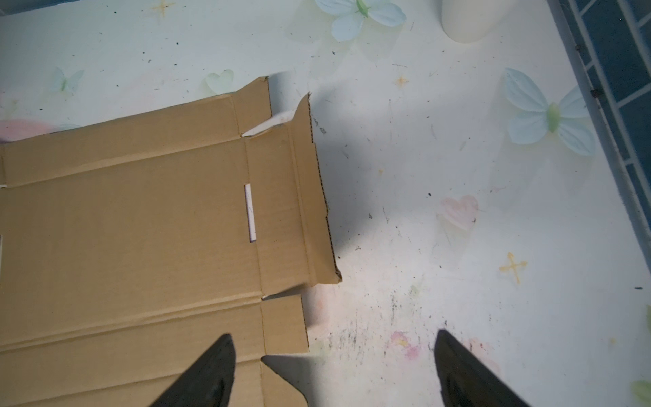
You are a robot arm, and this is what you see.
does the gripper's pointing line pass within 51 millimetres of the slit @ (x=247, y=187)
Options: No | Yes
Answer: No
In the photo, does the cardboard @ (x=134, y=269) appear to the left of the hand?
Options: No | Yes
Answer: Yes
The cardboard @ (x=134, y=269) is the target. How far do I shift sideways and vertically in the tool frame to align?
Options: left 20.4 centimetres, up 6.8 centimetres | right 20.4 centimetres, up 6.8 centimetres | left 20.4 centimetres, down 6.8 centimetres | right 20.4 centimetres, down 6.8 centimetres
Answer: left 20.4 centimetres, down 6.8 centimetres
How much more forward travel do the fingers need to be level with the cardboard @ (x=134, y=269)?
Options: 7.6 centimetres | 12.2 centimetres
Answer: 12.2 centimetres
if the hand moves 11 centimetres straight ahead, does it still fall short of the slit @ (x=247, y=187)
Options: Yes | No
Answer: Yes
